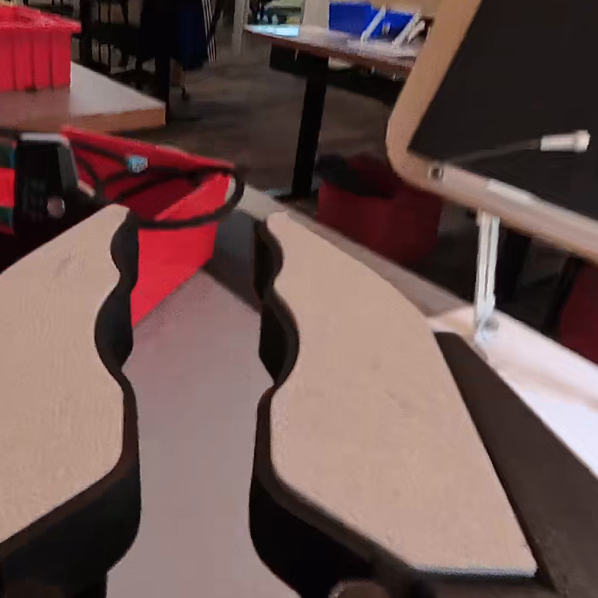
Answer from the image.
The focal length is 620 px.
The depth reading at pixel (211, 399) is 46.2 centimeters.
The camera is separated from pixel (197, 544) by 35.4 centimeters.
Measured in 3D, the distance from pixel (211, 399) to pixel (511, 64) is 32.2 centimeters.
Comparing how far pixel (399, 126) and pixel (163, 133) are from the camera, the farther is pixel (163, 133).
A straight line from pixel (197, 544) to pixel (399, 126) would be 34.7 centimeters long.
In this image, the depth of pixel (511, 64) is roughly 46.0 centimeters.
